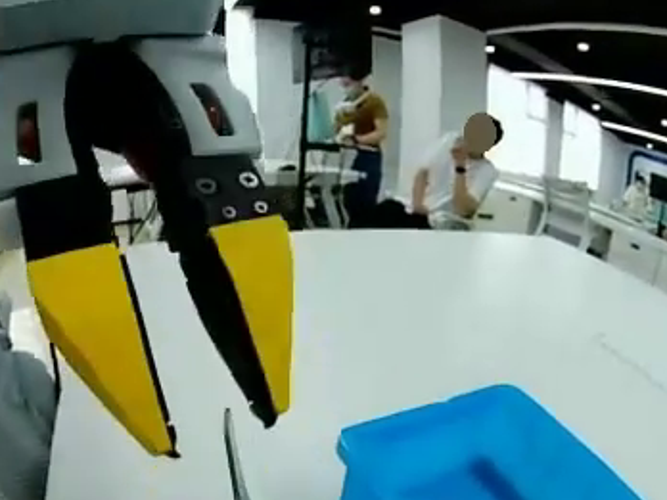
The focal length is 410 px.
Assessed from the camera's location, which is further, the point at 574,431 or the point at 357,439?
the point at 574,431

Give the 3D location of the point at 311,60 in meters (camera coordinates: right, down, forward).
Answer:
(-0.066, -0.944, 1.850)

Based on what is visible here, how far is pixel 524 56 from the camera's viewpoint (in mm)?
4190

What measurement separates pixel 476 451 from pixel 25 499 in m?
0.267

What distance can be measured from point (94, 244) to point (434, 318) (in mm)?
397

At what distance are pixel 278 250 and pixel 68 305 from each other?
0.049 meters

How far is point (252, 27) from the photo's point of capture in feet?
12.820

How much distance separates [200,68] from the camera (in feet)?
0.370

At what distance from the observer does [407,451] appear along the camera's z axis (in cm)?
18.4

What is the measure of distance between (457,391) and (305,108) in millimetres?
1790

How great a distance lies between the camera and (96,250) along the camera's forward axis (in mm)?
73

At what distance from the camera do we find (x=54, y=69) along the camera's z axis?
0.297 feet

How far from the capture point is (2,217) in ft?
0.228

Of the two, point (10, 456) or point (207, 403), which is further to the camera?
point (207, 403)

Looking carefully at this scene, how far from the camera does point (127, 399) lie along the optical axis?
6.6 cm

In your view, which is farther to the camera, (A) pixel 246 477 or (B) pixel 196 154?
(A) pixel 246 477

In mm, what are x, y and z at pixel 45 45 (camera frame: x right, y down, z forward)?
(-83, -72, 92)
